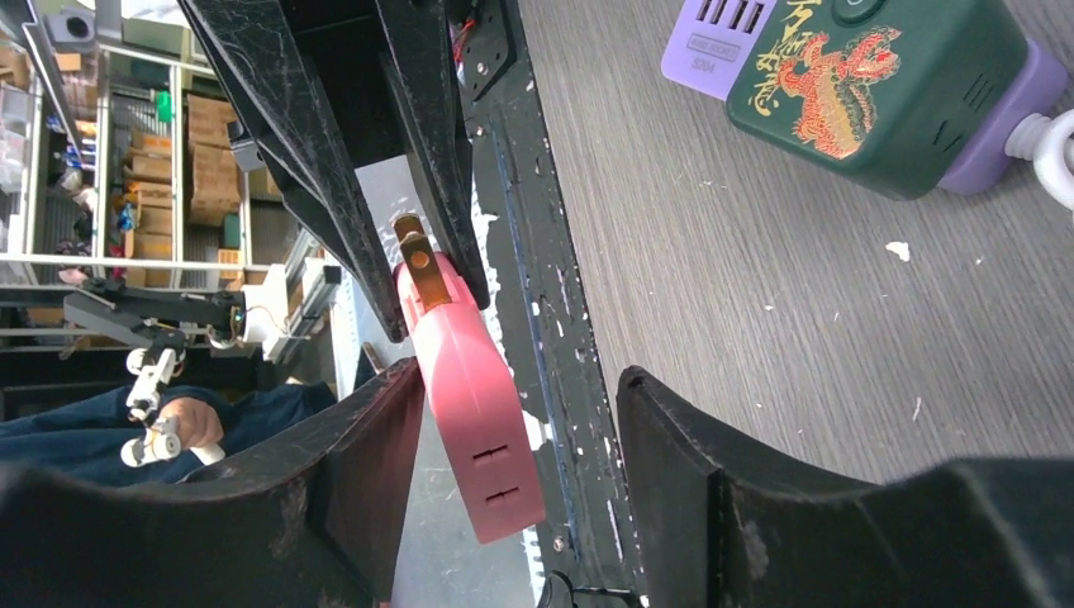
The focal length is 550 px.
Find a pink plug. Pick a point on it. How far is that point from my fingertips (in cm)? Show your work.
Where the fingertips would meet: at (519, 377), depth ~ 14.9 cm
Pink plug: at (475, 404), depth ~ 10.3 cm
Ahead = object depth - fingertip depth = 10.3 - 14.9 = -4.6 cm
Right of the fingertips ~ -0.7 cm
Down from the fingertips ~ 0.0 cm
Straight-line distance = sqrt(ahead**2 + right**2 + down**2) = sqrt((-4.6)**2 + (-0.7)**2 + 0.0**2) = 4.7 cm
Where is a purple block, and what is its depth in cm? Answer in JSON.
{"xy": [982, 164], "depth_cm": 18.6}
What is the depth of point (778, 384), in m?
0.269
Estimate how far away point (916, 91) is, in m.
0.145
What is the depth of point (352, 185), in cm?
13.8
